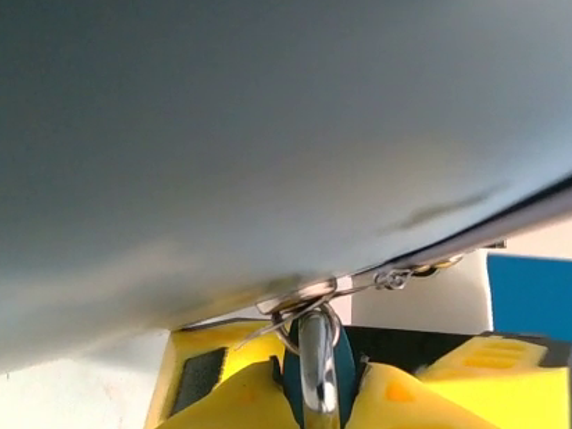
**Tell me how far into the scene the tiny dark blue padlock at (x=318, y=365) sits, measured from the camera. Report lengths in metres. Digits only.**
0.079

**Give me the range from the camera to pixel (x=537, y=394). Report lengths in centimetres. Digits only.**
10.3

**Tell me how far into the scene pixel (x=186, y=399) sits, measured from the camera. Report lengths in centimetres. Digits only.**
12.5

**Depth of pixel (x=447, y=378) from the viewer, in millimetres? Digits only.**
103

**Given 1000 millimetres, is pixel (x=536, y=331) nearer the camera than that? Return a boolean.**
True

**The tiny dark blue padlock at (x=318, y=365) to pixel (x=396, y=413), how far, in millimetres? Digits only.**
12

